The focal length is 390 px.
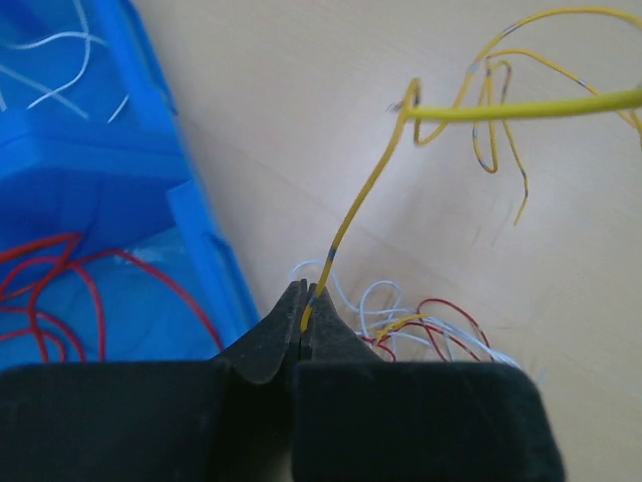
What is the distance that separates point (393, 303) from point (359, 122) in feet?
0.379

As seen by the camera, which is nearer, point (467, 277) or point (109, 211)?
point (109, 211)

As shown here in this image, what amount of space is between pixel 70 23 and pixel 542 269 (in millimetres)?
331

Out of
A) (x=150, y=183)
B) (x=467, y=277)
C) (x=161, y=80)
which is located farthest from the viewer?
(x=467, y=277)

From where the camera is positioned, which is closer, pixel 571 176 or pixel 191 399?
pixel 191 399

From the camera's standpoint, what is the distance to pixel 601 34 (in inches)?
10.22

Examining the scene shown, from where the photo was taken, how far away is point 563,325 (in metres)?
0.233

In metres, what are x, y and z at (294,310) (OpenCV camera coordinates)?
(-0.008, 0.018, 0.111)

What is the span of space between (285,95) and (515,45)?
15.6cm

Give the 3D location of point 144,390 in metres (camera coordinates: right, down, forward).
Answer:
(-0.015, 0.012, 0.033)

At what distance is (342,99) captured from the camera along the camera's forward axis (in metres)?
0.251

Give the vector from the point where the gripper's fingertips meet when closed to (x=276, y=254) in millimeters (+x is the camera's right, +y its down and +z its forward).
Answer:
(-23, -11, 87)

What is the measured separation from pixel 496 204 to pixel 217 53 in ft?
0.666

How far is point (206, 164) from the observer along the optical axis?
244 millimetres

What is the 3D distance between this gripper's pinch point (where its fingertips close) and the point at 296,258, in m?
0.088

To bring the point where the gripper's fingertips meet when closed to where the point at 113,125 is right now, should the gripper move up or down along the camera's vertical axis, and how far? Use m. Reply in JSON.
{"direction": "up", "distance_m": 0.066}

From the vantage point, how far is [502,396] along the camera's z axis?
32 mm

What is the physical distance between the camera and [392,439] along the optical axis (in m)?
0.030

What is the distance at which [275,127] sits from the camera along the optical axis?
0.813ft

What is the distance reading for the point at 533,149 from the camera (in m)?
0.248

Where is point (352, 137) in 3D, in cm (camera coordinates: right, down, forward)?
(1.8, -6.9, 24.8)

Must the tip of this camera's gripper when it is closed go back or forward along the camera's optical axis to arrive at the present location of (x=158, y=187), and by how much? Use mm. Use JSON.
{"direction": "forward", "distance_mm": 30}

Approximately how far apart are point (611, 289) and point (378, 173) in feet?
0.519

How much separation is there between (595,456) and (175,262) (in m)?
0.268

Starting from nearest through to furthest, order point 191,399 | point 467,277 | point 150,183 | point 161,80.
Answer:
point 191,399, point 150,183, point 161,80, point 467,277

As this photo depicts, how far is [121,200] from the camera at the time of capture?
17.7 cm
